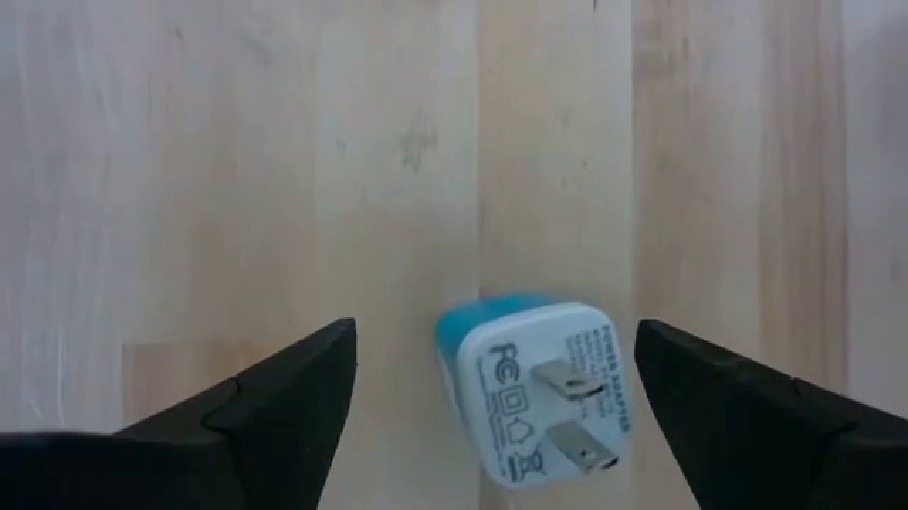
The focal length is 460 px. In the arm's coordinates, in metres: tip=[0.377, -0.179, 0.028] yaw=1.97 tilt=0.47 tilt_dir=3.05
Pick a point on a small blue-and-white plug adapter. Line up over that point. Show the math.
Small blue-and-white plug adapter: pixel (536, 386)
Going straight down, the gripper lands at: (500, 339)
Gap right in the image: about 0.004 m
Gap up in the image: about -0.009 m
Image right, in the arm's axes = (cos(yaw), sin(yaw)) = (cos(1.97), sin(1.97)) = (-0.389, 0.921)
Image up, in the arm's axes = (-sin(yaw), cos(yaw)) = (-0.921, -0.389)
Move = gap right * image right + gap up * image up = 0.004 * (-0.389, 0.921) + (-0.009) * (-0.921, -0.389) = (0.007, 0.007) m
New position = tip + move = (0.377, -0.179) + (0.007, 0.007) = (0.384, -0.172) m
Distance to move = sqrt(0.007^2 + 0.007^2) = 0.010 m
Lined up already (within 0.02 m)? 0.010 < 0.02, so yes
